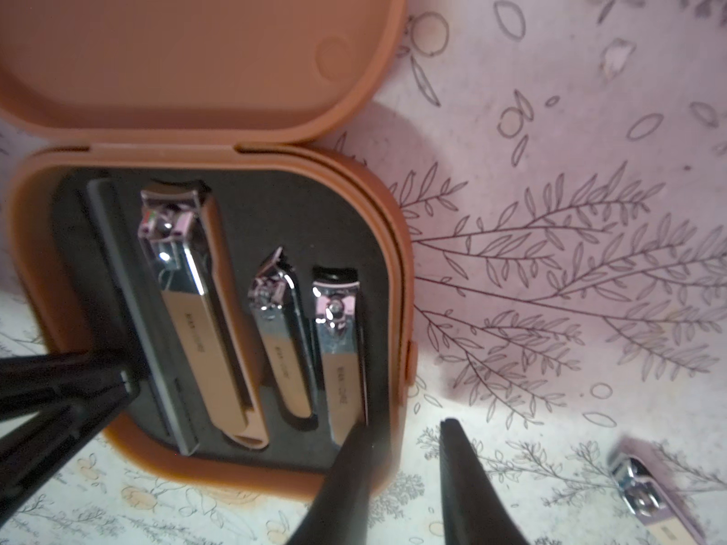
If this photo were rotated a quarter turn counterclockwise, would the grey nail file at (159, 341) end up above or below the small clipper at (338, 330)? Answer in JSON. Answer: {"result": "below"}
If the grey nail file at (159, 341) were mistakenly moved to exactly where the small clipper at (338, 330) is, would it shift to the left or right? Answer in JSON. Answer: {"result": "right"}
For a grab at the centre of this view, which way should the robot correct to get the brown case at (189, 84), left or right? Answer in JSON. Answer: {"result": "left"}
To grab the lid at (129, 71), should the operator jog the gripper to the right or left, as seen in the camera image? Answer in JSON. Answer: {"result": "left"}
